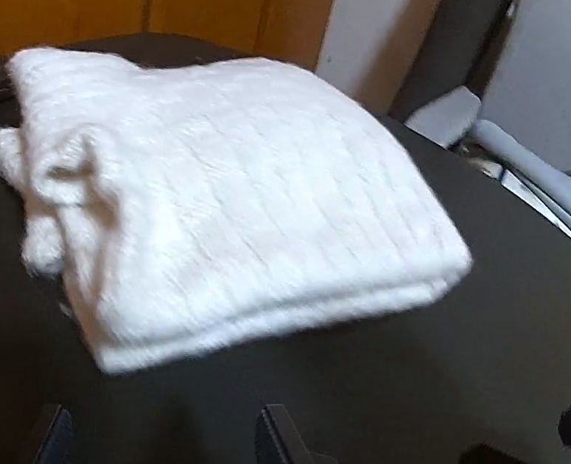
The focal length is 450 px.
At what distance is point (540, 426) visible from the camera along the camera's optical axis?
0.209 meters

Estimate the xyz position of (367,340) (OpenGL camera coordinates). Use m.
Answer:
(0.043, -0.053, -0.224)

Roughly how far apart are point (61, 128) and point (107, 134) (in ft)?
0.097

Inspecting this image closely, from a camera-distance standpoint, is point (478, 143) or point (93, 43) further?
point (478, 143)

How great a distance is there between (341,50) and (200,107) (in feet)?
4.412

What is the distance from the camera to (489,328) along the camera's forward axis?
0.264 meters

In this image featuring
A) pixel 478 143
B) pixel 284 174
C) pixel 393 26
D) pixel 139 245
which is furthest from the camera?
pixel 393 26

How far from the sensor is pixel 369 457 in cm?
17.2

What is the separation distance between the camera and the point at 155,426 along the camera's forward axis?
0.154 meters

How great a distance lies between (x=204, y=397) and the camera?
17.0 cm

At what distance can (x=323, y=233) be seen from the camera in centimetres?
21.4

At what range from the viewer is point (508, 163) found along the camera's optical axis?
2.670ft

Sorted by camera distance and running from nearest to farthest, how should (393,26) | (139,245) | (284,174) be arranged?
(139,245) → (284,174) → (393,26)

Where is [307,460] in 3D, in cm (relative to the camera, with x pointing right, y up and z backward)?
(0.7, -4.8, -8.9)

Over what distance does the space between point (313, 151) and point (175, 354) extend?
0.130 m

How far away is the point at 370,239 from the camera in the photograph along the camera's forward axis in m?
0.228

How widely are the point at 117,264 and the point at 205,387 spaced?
0.062 m

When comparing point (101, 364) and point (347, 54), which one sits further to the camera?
point (347, 54)

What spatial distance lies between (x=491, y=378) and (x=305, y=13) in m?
1.254

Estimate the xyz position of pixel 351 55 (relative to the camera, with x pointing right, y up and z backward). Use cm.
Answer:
(24.6, 58.1, -143.0)

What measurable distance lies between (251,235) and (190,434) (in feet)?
0.280

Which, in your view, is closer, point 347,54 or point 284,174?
point 284,174

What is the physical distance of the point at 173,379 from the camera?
172mm
